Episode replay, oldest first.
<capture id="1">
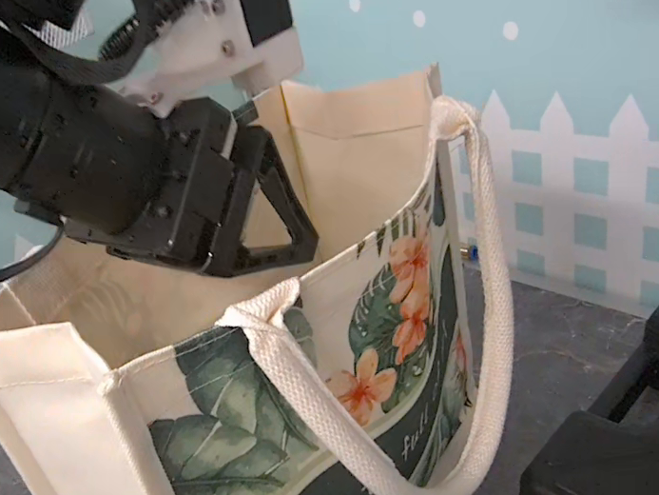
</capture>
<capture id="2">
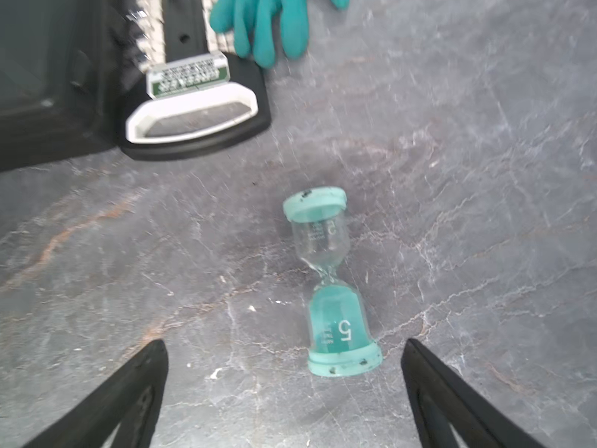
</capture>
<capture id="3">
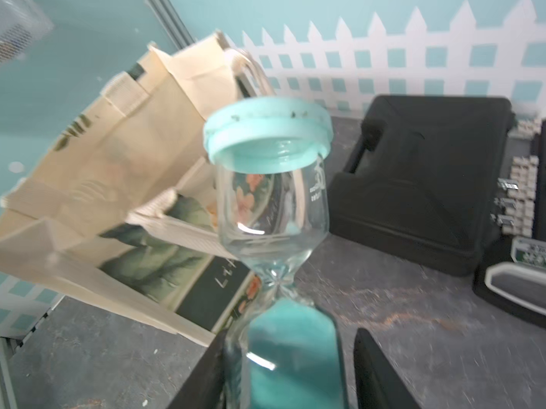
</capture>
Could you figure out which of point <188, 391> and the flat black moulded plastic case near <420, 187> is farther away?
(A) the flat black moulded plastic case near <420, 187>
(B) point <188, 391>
A

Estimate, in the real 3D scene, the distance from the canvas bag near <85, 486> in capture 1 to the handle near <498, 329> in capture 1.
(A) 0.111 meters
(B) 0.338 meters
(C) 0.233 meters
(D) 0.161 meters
C

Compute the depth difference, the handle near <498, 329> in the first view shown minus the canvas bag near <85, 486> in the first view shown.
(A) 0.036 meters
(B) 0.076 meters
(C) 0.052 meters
B

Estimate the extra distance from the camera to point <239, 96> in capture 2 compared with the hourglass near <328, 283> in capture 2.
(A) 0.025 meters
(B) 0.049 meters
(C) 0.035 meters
B

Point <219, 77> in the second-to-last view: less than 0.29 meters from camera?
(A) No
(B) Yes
B

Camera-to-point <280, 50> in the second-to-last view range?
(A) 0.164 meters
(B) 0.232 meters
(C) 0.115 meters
B

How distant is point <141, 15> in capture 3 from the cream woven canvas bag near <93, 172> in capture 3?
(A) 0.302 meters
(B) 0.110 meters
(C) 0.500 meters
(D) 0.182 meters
C

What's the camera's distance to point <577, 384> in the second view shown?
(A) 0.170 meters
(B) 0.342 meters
A

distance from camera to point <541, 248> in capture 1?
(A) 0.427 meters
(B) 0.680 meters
B

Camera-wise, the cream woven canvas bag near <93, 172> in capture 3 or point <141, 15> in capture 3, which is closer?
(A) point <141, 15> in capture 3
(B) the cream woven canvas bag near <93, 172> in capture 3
B

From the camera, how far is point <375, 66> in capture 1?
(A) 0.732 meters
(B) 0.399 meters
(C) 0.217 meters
A

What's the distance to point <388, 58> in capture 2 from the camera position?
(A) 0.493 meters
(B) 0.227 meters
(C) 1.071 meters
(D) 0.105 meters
B

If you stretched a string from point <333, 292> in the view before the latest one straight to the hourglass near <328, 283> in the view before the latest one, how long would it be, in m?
0.007 meters

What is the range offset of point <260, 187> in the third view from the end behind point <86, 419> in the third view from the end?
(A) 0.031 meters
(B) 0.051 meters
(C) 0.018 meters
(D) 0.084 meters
B

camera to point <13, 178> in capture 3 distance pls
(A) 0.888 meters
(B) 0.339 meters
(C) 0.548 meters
C

